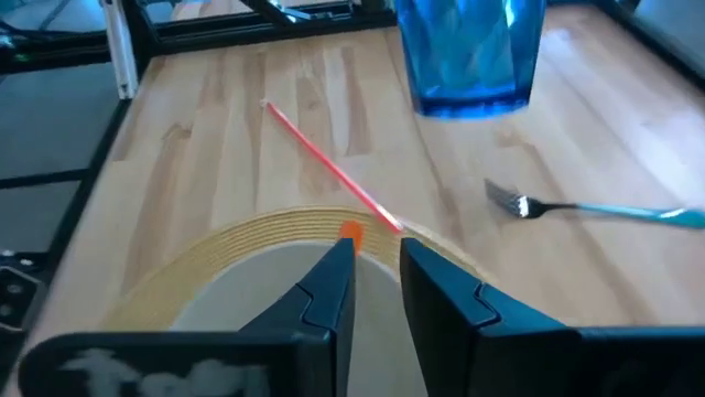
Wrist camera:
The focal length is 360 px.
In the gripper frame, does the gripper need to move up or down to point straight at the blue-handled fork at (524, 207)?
down
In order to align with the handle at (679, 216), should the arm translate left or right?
right
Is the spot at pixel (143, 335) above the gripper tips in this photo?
no
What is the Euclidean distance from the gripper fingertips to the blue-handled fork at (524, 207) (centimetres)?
28.0 centimetres
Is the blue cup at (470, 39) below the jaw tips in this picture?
no
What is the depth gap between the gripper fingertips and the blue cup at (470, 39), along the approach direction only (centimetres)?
9.4 centimetres
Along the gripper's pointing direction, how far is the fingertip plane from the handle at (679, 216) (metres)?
0.203 metres
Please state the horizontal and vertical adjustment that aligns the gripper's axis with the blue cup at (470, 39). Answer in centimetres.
4.8 centimetres to the right and 6.6 centimetres up
